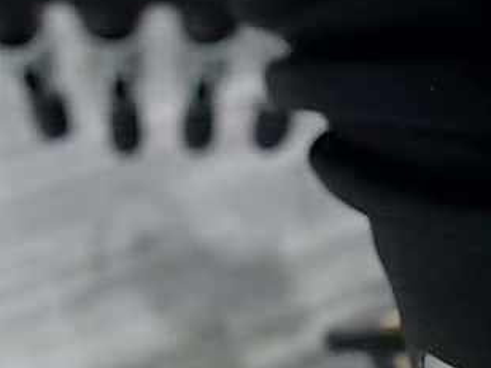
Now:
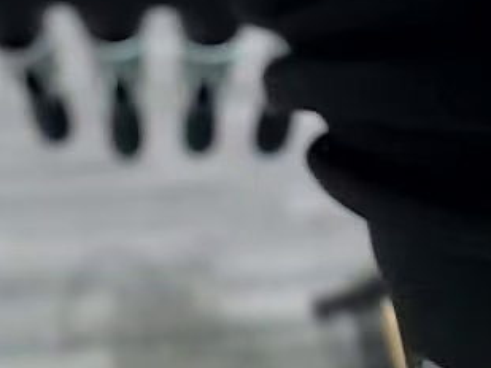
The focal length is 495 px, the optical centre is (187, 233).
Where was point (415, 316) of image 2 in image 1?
on the gripper
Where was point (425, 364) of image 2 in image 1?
on the gripper
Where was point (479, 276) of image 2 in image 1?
on the gripper
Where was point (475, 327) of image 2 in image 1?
on the gripper
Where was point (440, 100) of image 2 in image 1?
on the gripper
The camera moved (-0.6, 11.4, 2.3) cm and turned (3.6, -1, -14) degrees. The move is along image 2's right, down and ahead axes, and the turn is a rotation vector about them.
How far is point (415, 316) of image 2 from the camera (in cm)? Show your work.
Match in image 1: it moves with the camera, so can't triangulate
Depth by eye ≈ 10.2 cm
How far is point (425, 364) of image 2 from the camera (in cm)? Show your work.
Match in image 1: it moves with the camera, so can't triangulate
Depth by eye ≈ 10.9 cm
